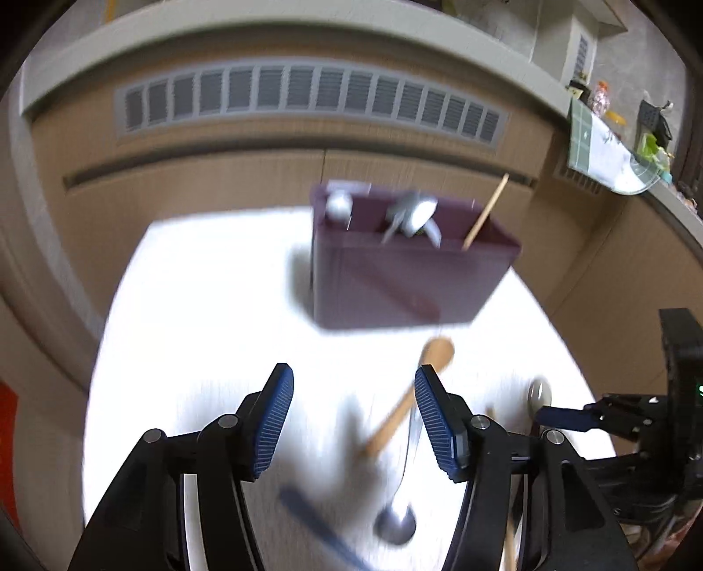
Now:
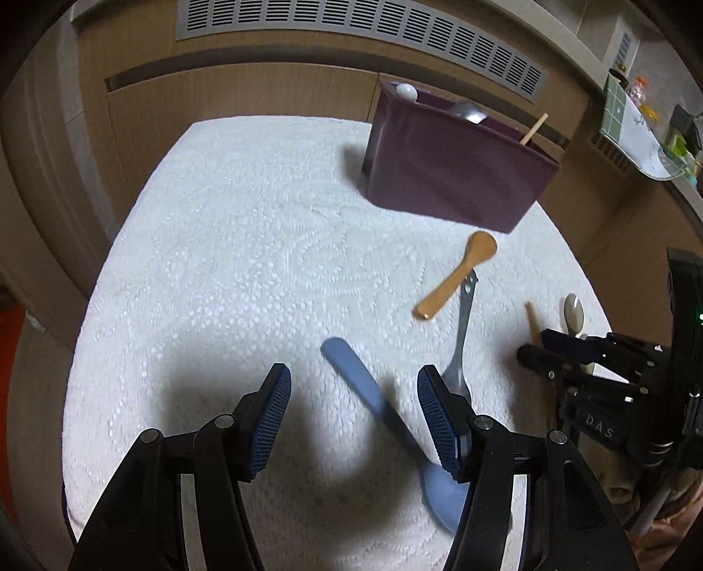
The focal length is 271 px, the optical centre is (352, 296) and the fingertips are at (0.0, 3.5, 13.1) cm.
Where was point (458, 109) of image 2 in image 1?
[400, 207]
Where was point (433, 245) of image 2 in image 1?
[384, 364]
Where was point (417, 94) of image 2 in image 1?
[351, 204]
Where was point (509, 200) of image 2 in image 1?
[470, 286]
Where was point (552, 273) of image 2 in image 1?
[516, 359]
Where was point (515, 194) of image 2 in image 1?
[476, 278]
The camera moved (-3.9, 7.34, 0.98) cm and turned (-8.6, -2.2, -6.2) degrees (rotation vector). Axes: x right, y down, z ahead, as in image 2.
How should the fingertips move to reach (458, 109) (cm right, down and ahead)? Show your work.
Same point in image 1: (400, 207)
Lens distortion: too large to triangulate
Depth ≈ 20.3 cm
Right of the camera ≈ 10.3 cm
Down from the camera ≈ -18.3 cm
From the fingertips = (right, down, depth) − fingertips = (10.3, -18.3, 20.3) − (0.0, 3.5, 13.1) = (10.3, -21.8, 7.2) cm
Between the fingers? no
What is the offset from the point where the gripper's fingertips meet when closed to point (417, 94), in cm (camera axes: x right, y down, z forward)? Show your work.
Same point in image 1: (351, 204)
Lens distortion: too large to triangulate
Depth ≈ 19.9 cm
Right of the camera ≈ 6.2 cm
Down from the camera ≈ -19.3 cm
From the fingertips = (right, down, depth) − fingertips = (6.2, -19.3, 19.9) − (0.0, 3.5, 13.1) = (6.2, -22.8, 6.8) cm
Between the fingers? no
